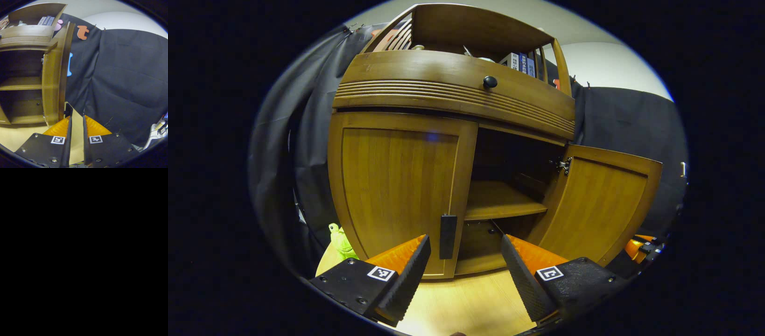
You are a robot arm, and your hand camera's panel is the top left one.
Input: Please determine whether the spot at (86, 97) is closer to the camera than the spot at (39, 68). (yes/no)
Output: No
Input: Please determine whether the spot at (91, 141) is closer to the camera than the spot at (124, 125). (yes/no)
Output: Yes
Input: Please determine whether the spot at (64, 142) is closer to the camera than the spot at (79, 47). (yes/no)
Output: Yes
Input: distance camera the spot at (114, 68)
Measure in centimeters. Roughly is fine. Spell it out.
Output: Seventy-three centimetres
